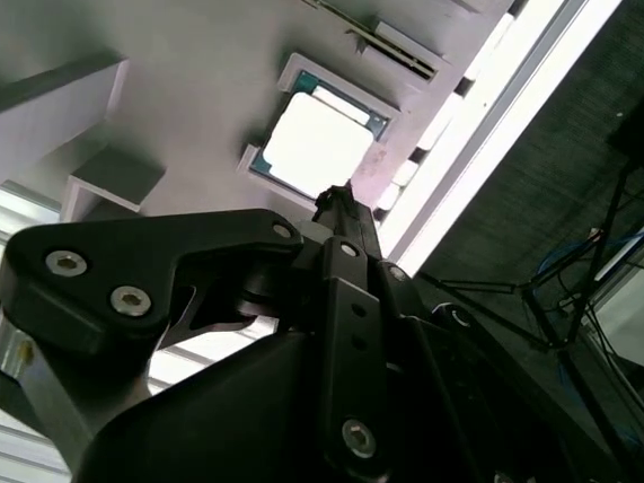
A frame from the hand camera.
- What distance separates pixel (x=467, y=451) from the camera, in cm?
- 7.1 centimetres
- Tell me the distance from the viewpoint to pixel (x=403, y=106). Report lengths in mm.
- 218 millimetres
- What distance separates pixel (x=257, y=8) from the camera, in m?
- 0.197 metres
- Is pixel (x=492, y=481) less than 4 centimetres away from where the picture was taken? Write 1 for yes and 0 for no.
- 0
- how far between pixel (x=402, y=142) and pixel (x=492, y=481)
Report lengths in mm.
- 183 millimetres
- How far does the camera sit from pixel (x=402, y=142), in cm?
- 22.8 centimetres
